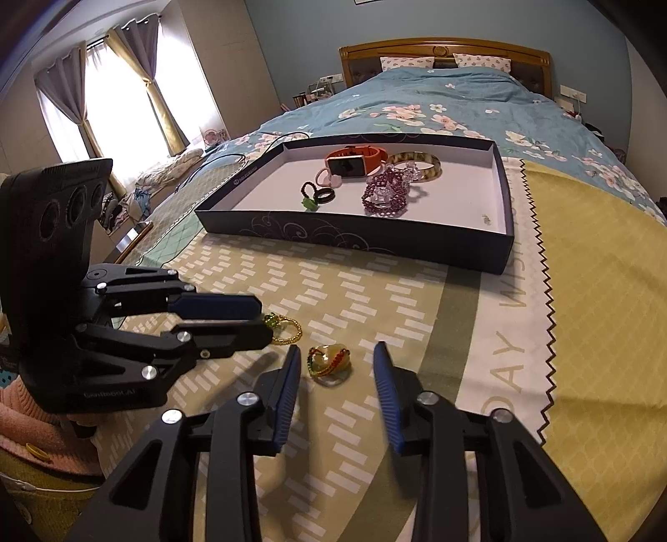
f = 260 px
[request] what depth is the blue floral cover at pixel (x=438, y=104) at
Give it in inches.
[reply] Somewhere near 27.2in.
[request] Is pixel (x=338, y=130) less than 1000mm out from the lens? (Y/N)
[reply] Y
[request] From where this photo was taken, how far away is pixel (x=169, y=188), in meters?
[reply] Depth: 1.714m.
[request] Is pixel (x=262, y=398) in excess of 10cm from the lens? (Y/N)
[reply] N
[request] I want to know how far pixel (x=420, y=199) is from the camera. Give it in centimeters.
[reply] Looks like 21.3cm.
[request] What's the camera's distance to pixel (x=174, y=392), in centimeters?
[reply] The depth is 14.0cm.
